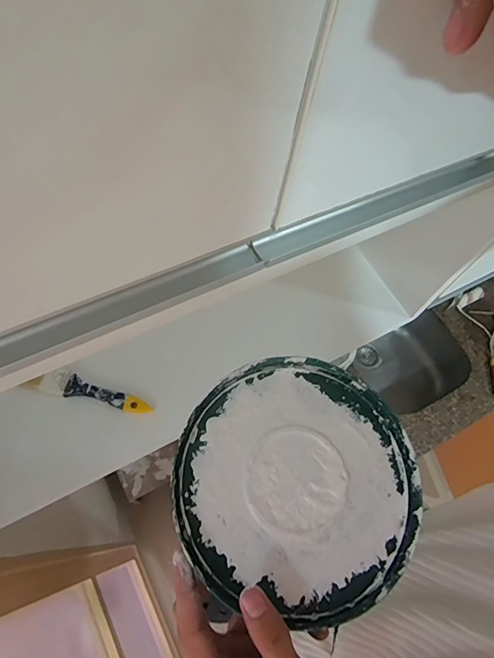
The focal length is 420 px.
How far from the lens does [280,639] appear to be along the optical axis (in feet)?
0.758

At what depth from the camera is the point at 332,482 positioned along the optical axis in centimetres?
29.1

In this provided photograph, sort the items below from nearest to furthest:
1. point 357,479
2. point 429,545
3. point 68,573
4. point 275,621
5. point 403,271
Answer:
point 275,621 → point 357,479 → point 429,545 → point 403,271 → point 68,573

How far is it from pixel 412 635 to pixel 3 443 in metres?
0.480

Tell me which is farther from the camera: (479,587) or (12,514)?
(12,514)

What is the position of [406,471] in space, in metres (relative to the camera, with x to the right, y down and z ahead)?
(0.117, 0.105, 0.300)

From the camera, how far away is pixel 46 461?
20.10 inches

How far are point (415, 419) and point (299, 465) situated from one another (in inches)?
41.04

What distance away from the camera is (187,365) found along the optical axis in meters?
0.574

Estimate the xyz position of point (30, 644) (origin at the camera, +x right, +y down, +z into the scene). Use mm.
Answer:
(-592, 866, 1121)

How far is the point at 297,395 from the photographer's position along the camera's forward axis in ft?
1.033

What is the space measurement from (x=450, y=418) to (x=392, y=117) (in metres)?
1.205

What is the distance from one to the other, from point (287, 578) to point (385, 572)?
0.218ft

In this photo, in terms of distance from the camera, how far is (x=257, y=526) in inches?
10.74

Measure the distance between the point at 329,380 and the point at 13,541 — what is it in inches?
30.74

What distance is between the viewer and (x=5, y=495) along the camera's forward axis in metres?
0.492

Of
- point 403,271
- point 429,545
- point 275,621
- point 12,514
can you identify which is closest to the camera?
point 275,621

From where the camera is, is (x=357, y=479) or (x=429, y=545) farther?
(x=429, y=545)

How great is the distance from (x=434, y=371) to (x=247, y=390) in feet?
4.401

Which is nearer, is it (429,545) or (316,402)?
(316,402)

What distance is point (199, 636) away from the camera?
23.8 centimetres

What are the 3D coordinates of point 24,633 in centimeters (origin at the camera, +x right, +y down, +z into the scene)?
(-60.6, 83.4, 111.9)

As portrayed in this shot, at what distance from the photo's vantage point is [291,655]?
229 millimetres
